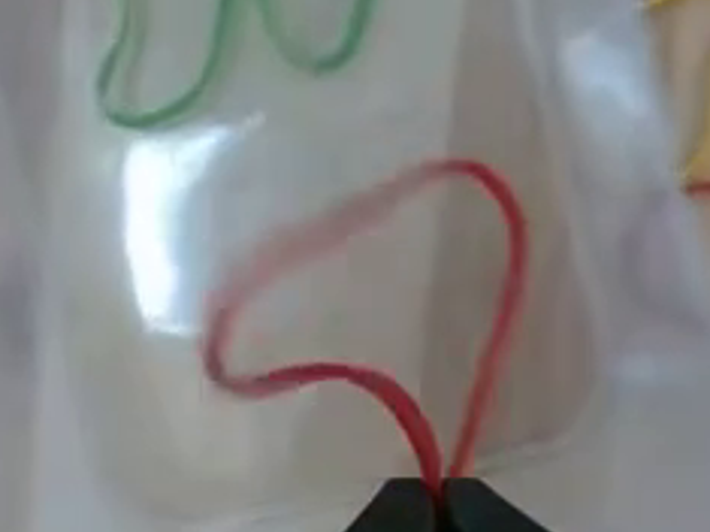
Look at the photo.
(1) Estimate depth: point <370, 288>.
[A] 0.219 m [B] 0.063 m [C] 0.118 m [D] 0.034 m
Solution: A
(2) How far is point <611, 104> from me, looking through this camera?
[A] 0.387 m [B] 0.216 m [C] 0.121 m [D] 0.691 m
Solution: B
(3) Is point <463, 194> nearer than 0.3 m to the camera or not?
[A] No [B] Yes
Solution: B
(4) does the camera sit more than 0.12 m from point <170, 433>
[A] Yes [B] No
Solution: A
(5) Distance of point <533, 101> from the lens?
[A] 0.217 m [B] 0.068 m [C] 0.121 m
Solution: A
